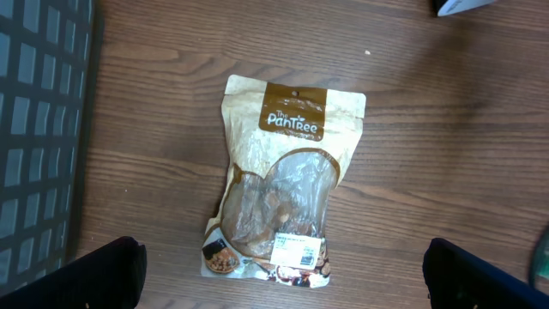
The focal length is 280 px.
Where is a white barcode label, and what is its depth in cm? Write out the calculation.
Location: (296, 248)
Endpoints: (274, 248), (319, 254)
Span in the image = √((319 - 274)² + (254 - 248)²) = 45 px
Physical span ≈ 4.9 cm
Distance from the camera = focal length × physical span / span in the image = 280 × 4.9 / 45 = 30.5 cm
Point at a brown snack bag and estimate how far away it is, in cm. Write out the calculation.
Location: (294, 124)
Endpoints: (270, 280), (295, 88)
Span in the image = √((295 - 270)² + (280 - 88)²) = 194 px
Physical span ≈ 21.6 cm
Distance from the camera = focal length × physical span / span in the image = 280 × 21.6 / 194 = 31.2 cm
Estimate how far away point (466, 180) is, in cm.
34.3
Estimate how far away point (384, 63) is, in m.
0.334
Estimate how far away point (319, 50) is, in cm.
32.9
